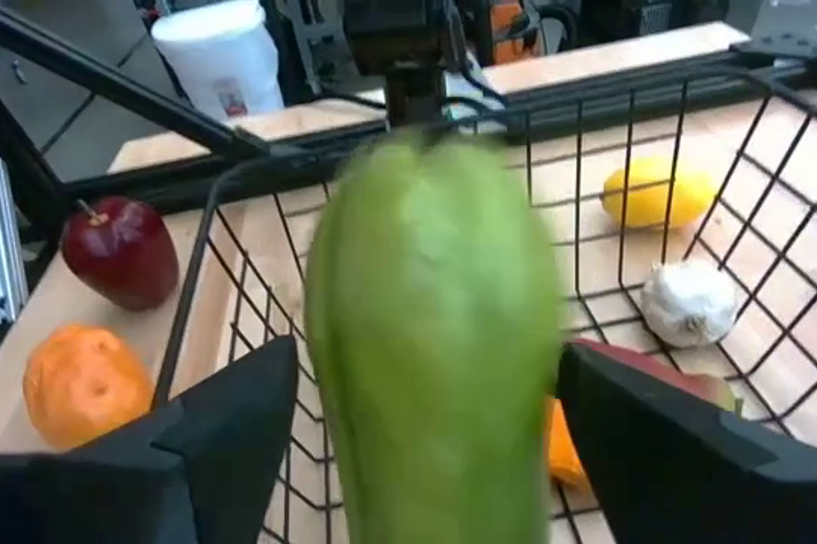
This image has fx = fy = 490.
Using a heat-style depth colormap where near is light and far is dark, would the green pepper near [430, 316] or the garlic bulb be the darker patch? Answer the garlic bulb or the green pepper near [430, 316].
the garlic bulb

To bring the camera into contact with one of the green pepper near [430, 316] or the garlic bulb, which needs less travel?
the green pepper

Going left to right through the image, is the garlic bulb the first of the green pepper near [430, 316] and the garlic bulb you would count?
no

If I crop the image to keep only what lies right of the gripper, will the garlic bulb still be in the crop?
yes

